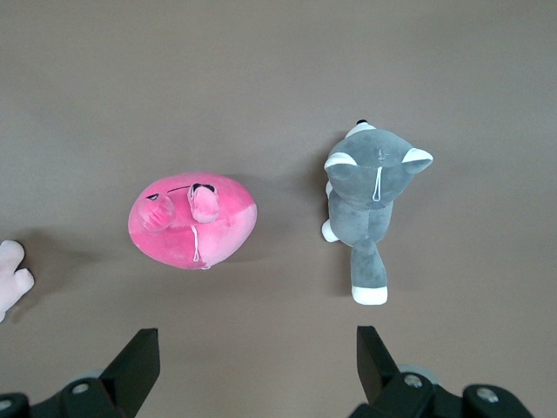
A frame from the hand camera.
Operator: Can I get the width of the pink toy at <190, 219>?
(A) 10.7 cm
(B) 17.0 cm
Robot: (B) 17.0 cm
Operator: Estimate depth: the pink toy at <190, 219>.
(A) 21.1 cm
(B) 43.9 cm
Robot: (B) 43.9 cm
